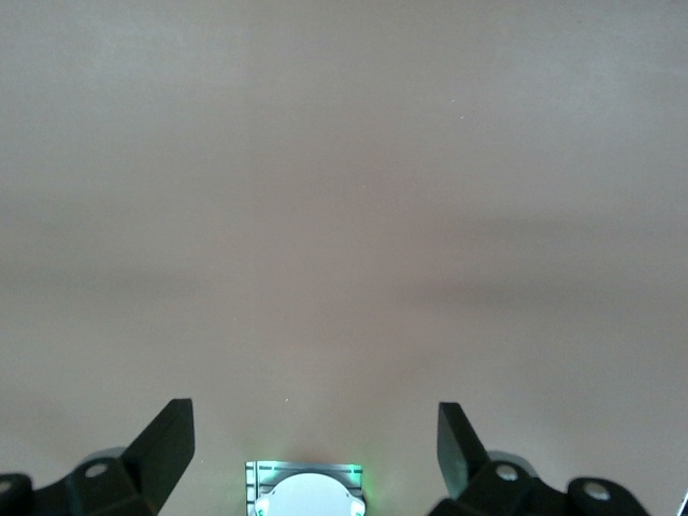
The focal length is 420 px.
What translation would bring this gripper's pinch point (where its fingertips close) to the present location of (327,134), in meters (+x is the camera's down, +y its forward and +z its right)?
(-0.215, 0.353, -0.013)

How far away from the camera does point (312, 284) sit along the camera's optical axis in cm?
58.3

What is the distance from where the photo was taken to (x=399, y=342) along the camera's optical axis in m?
0.614

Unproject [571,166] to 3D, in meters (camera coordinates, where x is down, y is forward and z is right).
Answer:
(-0.120, 0.530, 0.288)

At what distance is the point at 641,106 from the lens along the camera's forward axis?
50.7 centimetres

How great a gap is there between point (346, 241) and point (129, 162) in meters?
0.296

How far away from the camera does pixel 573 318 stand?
601 millimetres

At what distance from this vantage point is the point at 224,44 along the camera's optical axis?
0.483m

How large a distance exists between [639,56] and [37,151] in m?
0.746

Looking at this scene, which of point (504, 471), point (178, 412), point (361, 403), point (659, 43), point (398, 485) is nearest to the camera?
point (504, 471)

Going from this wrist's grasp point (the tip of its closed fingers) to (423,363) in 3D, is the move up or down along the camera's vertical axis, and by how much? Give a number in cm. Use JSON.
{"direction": "down", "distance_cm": 9.7}

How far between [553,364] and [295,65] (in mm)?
557

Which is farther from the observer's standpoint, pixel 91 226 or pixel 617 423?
pixel 617 423

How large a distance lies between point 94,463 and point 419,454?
657 mm

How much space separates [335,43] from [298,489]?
65.2 cm

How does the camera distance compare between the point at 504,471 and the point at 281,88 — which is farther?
the point at 281,88

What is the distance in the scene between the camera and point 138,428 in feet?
2.179

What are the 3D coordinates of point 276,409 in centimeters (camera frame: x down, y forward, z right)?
(23.5, 65.2, -11.0)

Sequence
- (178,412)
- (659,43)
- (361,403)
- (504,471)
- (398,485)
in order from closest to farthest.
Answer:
1. (504,471)
2. (178,412)
3. (659,43)
4. (361,403)
5. (398,485)

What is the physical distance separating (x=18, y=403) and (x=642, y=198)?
37.79 inches

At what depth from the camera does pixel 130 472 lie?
0.371 feet

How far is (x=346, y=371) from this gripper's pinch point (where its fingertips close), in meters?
0.479

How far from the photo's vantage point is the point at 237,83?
496 mm

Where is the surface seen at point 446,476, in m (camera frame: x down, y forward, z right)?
(0.071, 0.135, 0.033)

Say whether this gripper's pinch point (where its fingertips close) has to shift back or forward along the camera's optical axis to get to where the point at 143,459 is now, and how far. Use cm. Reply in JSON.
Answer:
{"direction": "back", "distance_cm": 5.0}

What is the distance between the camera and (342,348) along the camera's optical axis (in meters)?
0.617

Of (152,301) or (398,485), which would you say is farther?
(398,485)
